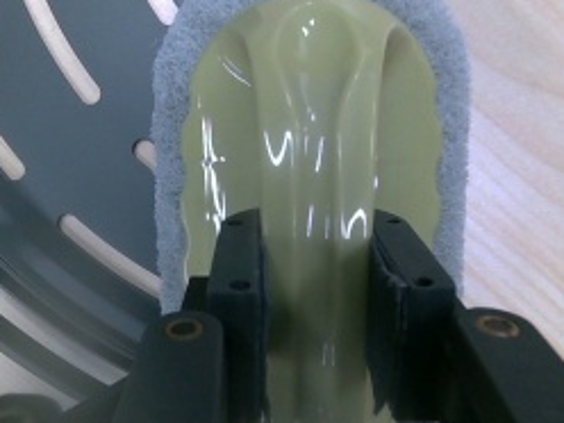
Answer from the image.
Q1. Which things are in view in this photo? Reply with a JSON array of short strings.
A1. ["green-handled scrubber with a grey pad", "black gripper fingers", "dark grey slotted object", "light wood-grain surface"]

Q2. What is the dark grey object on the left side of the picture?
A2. A curved object with slots

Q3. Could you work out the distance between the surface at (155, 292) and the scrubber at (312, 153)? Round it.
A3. Around 0.12m.

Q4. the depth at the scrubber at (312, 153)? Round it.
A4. That's 0.09m.

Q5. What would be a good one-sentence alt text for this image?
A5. A black gripper holds the glossy green handle of a scrubber beside a dark grey slotted object on a pale wood-grain surface.

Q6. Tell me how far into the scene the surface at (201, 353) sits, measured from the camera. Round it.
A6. 0.07m or so.

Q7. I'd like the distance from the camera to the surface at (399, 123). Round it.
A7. Close to 0.11m.

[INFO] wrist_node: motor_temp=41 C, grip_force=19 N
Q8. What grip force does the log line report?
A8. 19 N

